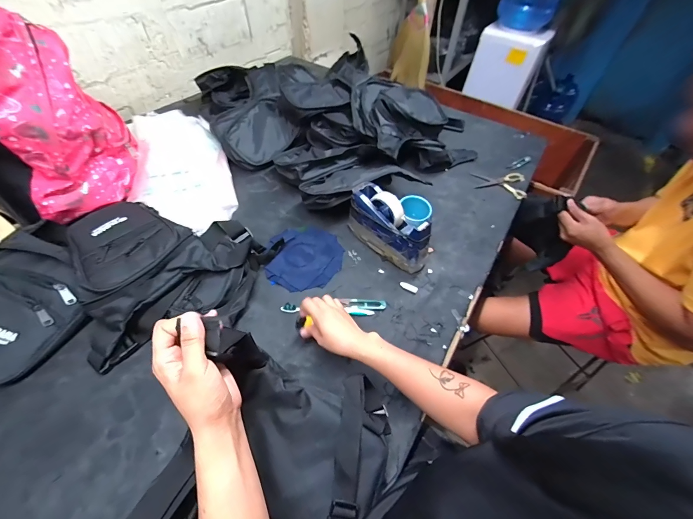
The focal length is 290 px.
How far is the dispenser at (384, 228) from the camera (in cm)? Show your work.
Edge pixels: (351, 199), (428, 254)
Physical size ~ 21.1 cm
Size in the image = sqrt((428 - 351)**2 + (254 - 199)**2) = 95 px
Depth = focal length * physical size / size in the image = 290 * 21.1 / 95 = 64.4 cm
